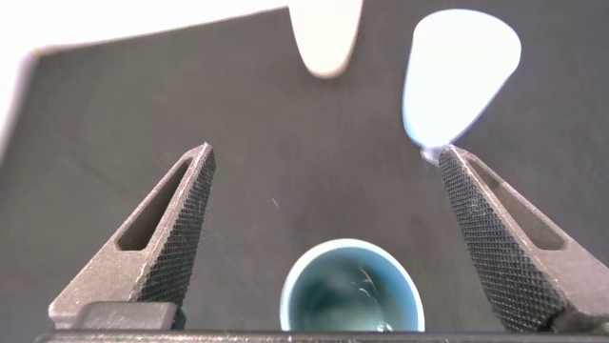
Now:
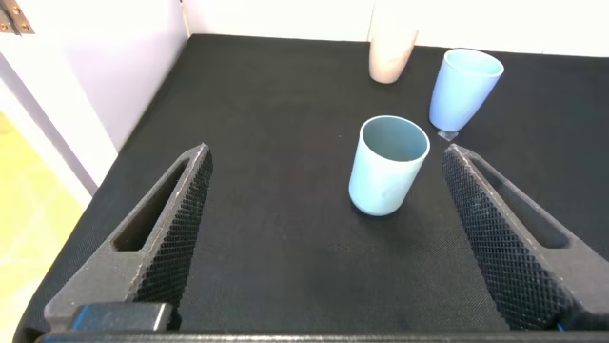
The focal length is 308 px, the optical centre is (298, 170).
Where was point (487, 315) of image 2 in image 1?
out of view
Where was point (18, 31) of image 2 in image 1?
out of view
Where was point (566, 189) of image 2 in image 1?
out of view
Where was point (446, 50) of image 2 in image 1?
out of view
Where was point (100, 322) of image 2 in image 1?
on the gripper
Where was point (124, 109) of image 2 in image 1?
out of view
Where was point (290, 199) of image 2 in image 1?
out of view
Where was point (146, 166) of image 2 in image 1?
out of view
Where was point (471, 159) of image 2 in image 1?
on the gripper
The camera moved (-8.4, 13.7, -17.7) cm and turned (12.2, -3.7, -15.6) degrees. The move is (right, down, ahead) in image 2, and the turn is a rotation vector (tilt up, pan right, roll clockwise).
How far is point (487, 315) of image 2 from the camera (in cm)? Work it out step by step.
In image 1: out of view, so can't triangulate
Depth ≈ 28.4 cm
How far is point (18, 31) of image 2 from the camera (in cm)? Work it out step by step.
In image 1: out of view, so can't triangulate
Depth ≈ 29.2 cm
